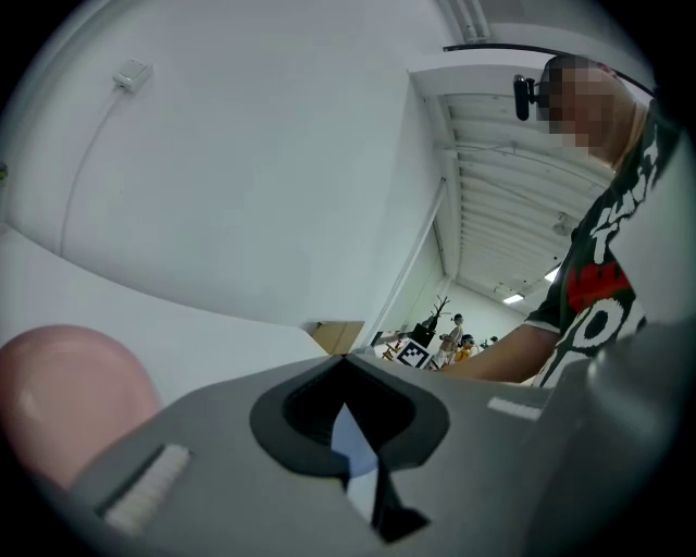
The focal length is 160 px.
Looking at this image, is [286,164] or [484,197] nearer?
[286,164]

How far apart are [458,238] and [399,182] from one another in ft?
7.17

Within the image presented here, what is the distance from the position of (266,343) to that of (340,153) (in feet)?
2.50

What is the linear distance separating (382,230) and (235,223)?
2.739 feet

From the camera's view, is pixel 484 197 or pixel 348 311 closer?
pixel 348 311

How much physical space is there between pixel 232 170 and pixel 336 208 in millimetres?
442

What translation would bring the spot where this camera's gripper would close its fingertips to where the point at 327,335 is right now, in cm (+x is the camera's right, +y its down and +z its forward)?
(-12.5, 31.6, 88.9)

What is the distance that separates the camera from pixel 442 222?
2.17 meters

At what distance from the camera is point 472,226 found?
84.23 inches

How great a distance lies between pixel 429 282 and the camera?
3.08m

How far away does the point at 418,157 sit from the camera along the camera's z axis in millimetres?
997

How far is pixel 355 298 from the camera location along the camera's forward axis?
1107 millimetres

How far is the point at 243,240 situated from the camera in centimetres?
48.5

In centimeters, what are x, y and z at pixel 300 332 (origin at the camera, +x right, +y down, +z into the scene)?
(-17.3, 20.9, 59.1)

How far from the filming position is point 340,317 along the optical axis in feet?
3.53

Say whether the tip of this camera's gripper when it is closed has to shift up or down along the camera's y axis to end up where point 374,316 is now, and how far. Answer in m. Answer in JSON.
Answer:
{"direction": "down", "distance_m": 0.304}

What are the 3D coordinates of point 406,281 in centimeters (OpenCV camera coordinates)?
(80.6, 5.4, 213.9)

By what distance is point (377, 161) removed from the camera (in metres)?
0.76

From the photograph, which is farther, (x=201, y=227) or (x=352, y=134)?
(x=352, y=134)

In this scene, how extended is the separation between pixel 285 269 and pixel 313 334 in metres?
0.45

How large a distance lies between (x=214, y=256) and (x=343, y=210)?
56.0 centimetres

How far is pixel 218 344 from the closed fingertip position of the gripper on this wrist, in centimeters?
38.5

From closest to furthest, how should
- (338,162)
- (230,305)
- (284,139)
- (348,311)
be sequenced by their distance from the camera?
1. (284,139)
2. (230,305)
3. (338,162)
4. (348,311)

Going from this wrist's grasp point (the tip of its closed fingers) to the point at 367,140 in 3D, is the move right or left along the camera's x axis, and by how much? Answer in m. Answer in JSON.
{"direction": "right", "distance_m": 0.091}

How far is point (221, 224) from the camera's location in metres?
0.42

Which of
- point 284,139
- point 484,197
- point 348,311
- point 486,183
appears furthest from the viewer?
point 484,197

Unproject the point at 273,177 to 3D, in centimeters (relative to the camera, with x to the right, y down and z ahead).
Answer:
(-24.2, -33.1, 47.2)
